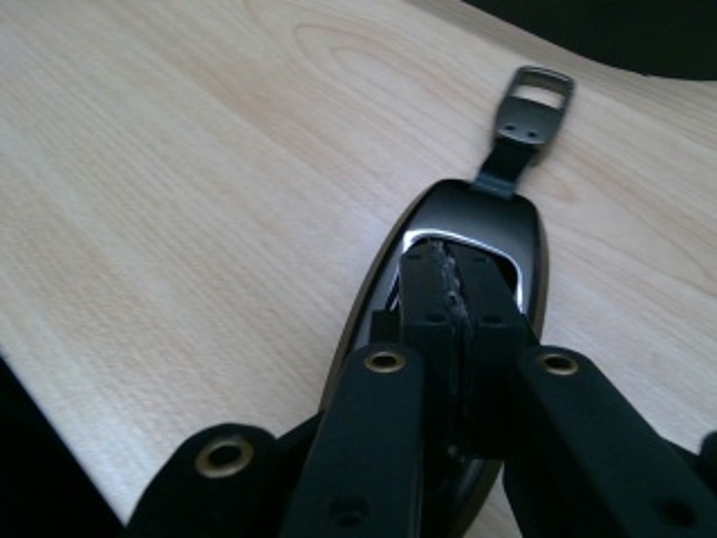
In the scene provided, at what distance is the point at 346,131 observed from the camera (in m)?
0.158

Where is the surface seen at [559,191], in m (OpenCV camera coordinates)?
(0.059, -0.023, 0.139)

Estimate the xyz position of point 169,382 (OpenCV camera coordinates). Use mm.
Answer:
(-44, 26, 117)

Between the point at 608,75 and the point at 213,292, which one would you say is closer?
the point at 213,292

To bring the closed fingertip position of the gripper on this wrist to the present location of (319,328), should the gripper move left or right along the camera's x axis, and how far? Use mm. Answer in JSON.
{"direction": "left", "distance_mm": 28}

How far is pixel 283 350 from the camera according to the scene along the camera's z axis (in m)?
0.119

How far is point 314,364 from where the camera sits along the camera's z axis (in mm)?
117

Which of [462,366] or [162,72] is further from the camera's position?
[162,72]

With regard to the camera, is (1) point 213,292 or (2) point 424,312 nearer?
(2) point 424,312

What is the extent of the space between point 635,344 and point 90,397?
0.129 m

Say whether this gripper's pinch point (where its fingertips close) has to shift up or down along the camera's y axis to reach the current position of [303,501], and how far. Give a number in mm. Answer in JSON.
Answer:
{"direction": "down", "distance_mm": 17}

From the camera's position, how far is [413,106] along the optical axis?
0.531ft

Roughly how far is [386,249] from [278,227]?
4.2cm

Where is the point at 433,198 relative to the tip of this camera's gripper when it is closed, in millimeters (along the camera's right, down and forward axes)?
(-1, -23, 5)

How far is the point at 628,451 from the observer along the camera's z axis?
52mm

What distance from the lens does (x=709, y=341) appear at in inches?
4.37

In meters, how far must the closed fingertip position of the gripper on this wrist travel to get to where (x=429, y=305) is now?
0.030

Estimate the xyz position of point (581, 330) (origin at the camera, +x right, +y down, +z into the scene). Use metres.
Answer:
(0.055, 0.015, 0.115)

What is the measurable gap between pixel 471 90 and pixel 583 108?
0.038 metres

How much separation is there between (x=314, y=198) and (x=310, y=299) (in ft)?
0.109

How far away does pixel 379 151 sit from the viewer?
152 millimetres

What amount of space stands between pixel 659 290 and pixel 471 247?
5.6 cm

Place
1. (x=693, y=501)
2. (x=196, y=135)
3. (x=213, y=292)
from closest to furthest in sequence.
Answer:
(x=693, y=501) < (x=213, y=292) < (x=196, y=135)

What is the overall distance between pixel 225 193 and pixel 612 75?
138mm

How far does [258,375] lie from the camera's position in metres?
0.116

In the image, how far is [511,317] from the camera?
7.6 centimetres

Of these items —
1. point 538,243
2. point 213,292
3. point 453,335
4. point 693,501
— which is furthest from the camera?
point 213,292
